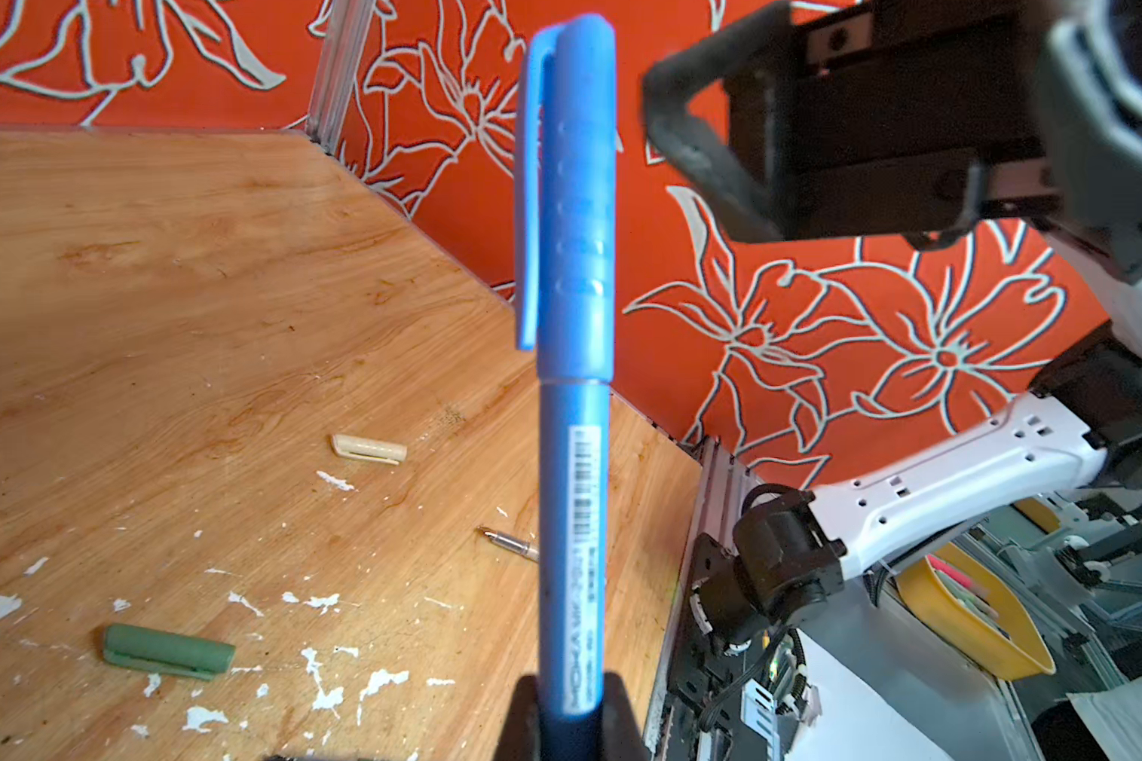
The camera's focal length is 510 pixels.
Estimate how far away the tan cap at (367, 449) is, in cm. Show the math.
Actual span ≈ 5.9 cm
Edges: (330, 443), (406, 456)
Span in pixels = √((406 - 330)² + (456 - 443)²) = 77 px
Depth = focal length · actual span / span in pixels = 510 · 5.9 / 77 = 39.1 cm
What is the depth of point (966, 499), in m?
0.384
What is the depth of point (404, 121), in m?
0.740
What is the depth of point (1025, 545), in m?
1.092
